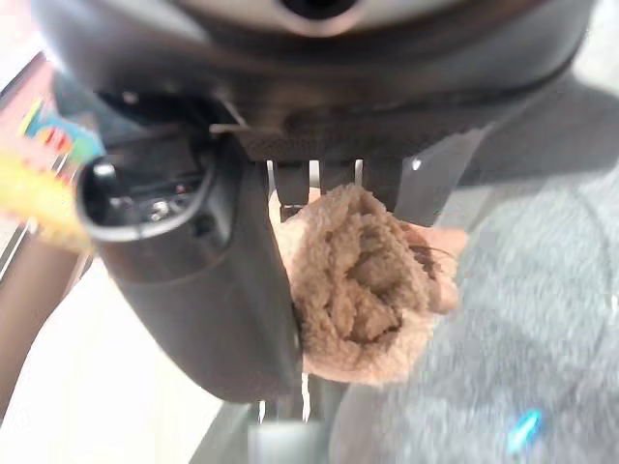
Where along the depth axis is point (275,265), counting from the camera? approx. 8.0 cm
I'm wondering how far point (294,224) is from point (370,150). approx. 3.3 cm
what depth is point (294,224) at approx. 9.2 cm
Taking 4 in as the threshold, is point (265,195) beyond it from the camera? nope
